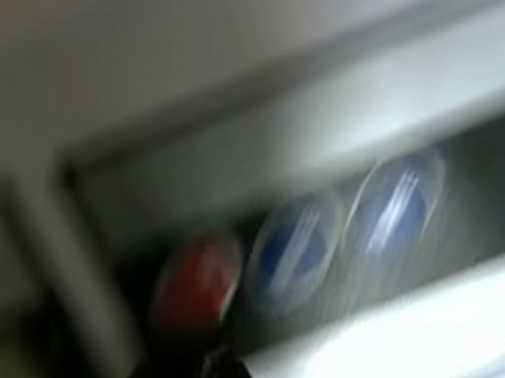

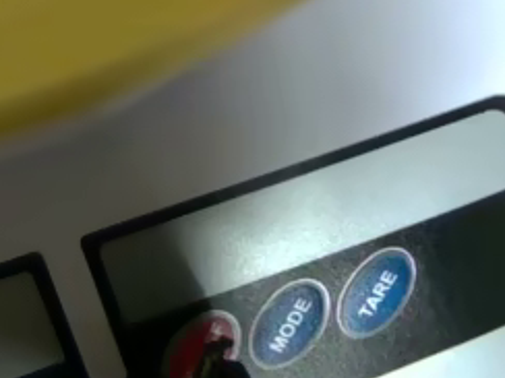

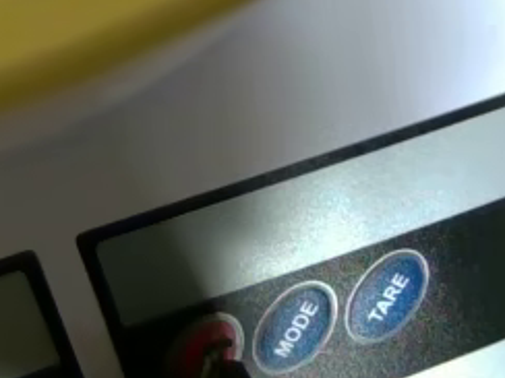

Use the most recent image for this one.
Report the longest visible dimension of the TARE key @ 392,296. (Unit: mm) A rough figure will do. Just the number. 16
